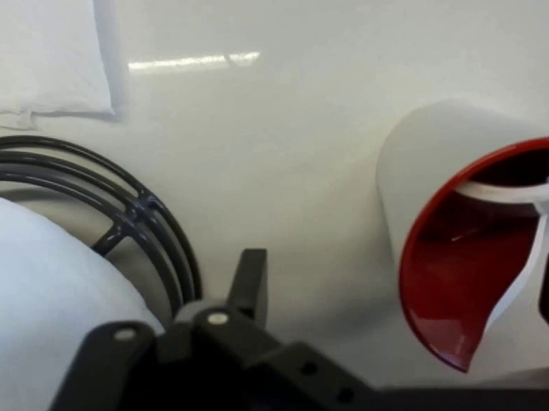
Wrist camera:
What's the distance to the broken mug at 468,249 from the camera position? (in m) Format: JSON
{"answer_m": 0.226}

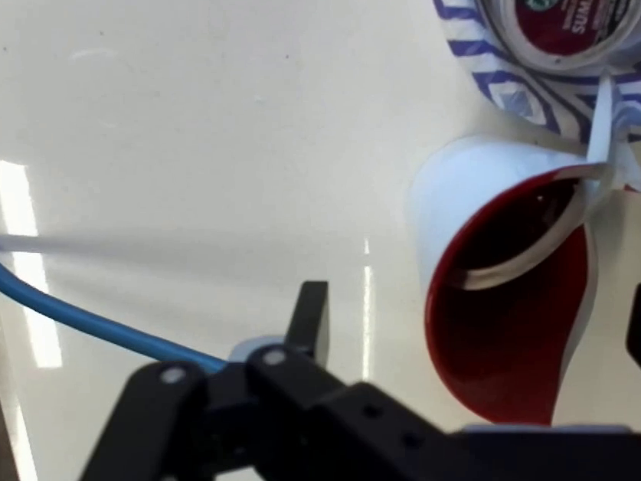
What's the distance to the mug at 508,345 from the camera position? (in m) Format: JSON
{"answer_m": 0.205}

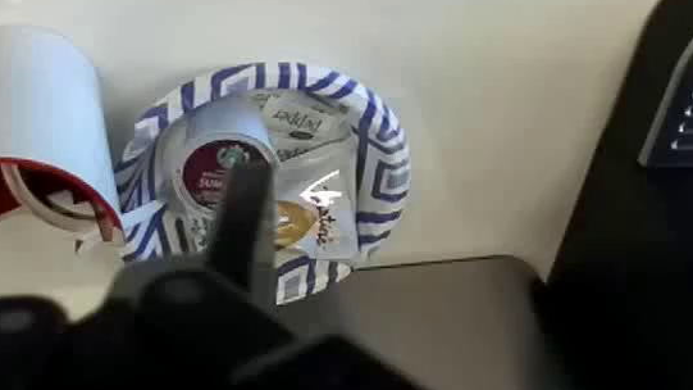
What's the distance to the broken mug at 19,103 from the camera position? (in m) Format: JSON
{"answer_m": 0.368}

